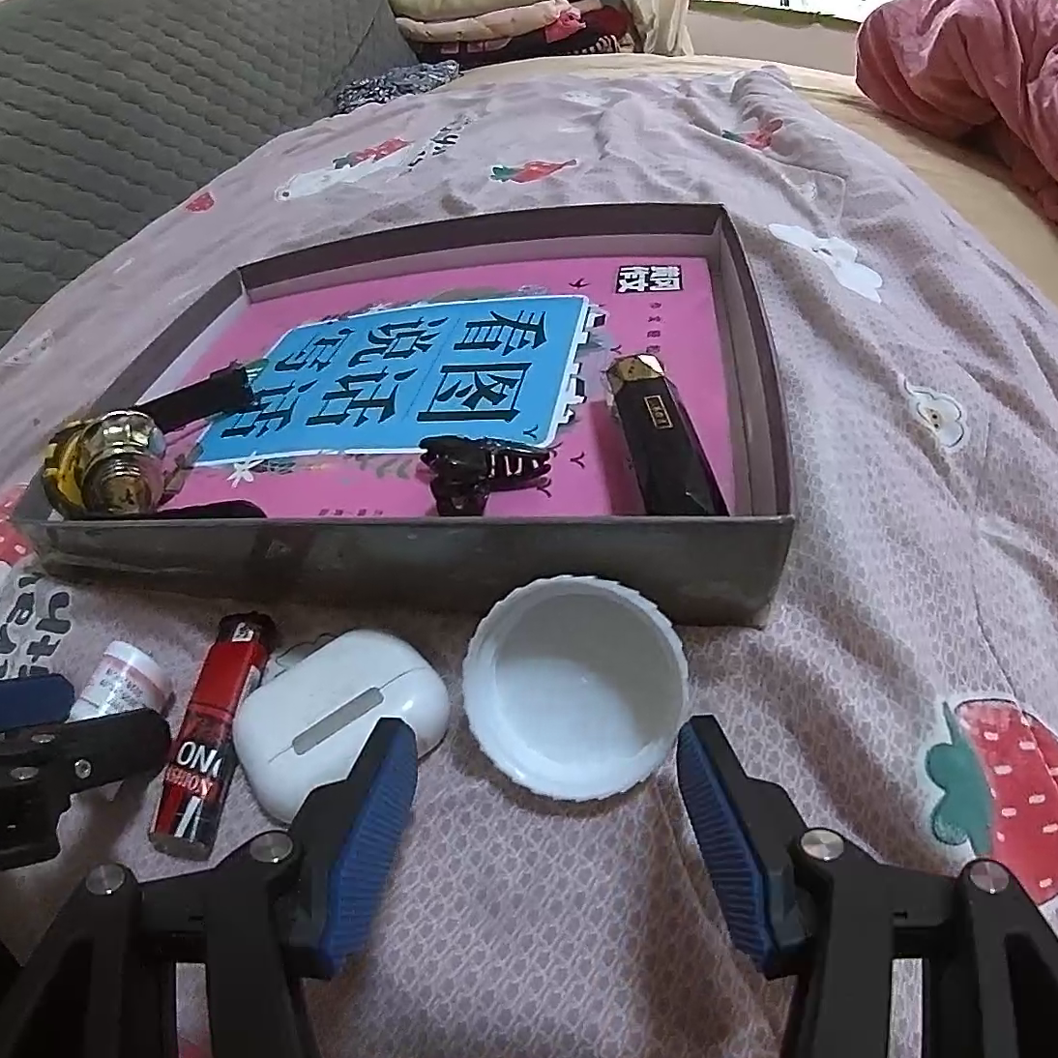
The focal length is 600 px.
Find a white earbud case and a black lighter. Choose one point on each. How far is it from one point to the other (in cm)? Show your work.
White earbud case: at (340, 719), depth: about 14.0 cm
Black lighter: at (660, 438), depth: about 15.3 cm
Offset in the image plane: about 10.9 cm
Depth offset = 15.3 - 14.0 = 1.3 cm
Distance = sqrt(offset in the image plane^2 + depth offset^2) = sqrt(10.9^2 + 1.3^2) = 11.0 cm
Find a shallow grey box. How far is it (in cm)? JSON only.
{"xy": [403, 564], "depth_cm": 15.0}
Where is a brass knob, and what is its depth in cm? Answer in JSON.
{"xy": [108, 472], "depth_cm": 18.2}
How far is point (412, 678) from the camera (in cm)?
14.9
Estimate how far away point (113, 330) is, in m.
0.361
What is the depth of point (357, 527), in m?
0.139
